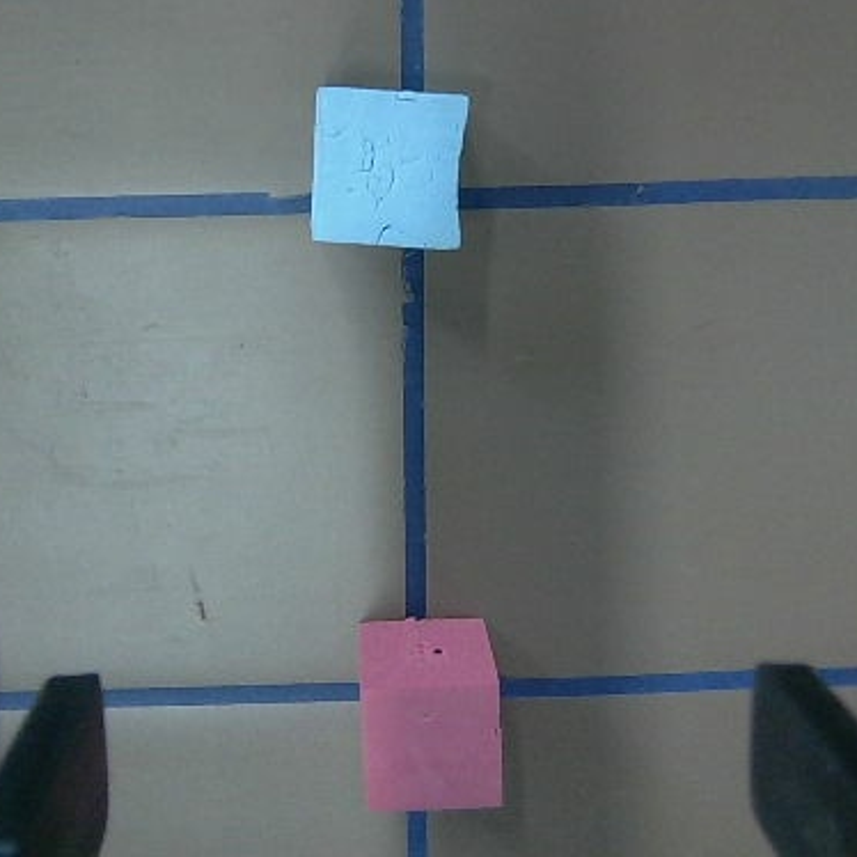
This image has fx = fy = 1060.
Question: which closer to fingertip, the magenta cube at (427, 672) or the blue block
Answer: blue block

